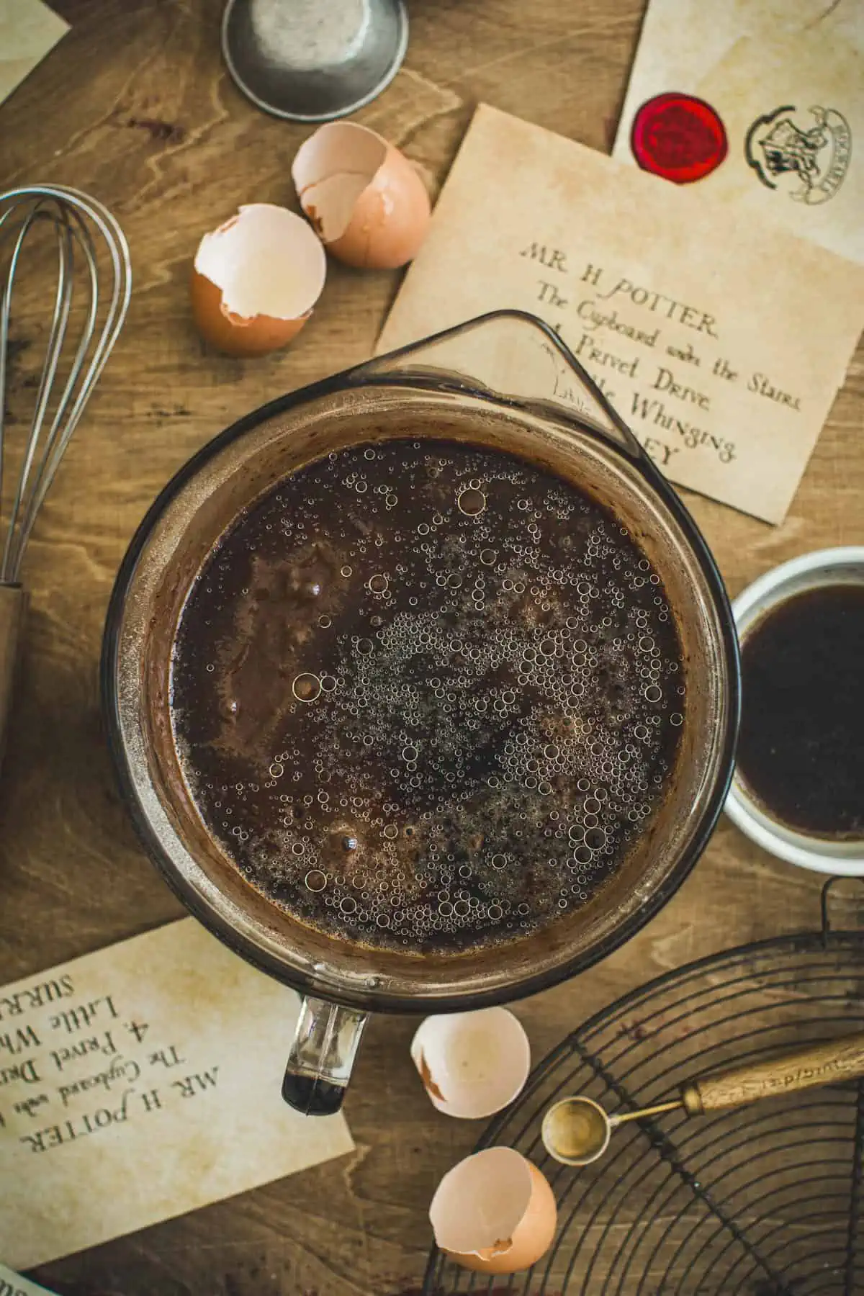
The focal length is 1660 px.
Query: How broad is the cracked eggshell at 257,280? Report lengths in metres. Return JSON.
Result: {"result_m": 0.040}
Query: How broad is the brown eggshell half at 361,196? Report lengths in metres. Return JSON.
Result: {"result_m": 0.036}
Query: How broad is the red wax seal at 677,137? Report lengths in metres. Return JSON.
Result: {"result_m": 0.032}
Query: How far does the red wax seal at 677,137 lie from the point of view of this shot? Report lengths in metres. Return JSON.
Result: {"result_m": 0.542}
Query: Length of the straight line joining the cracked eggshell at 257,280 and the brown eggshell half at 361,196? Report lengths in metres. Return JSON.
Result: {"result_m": 0.044}
